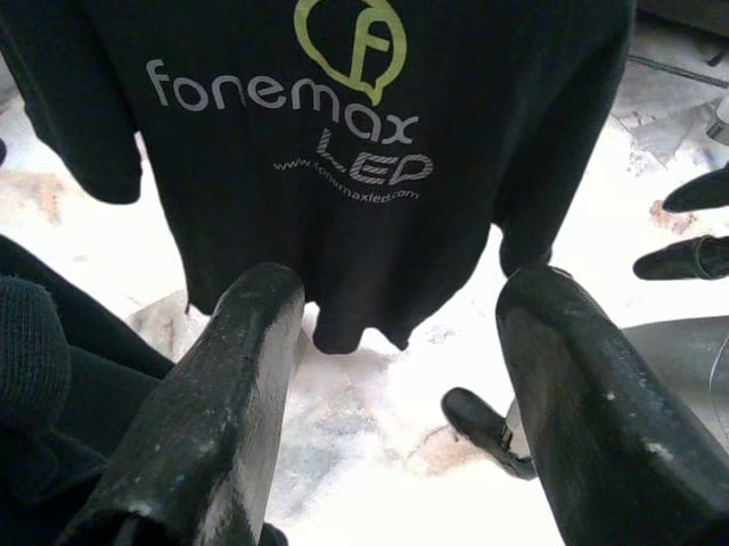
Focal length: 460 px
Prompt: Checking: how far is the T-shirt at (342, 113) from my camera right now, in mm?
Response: 327 mm

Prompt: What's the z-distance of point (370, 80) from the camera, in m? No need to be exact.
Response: 0.29 m

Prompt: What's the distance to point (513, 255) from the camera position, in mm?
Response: 410 mm

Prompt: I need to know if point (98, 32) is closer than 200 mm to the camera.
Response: no

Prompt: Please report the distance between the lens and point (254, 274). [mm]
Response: 92 mm

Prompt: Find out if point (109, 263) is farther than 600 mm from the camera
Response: yes

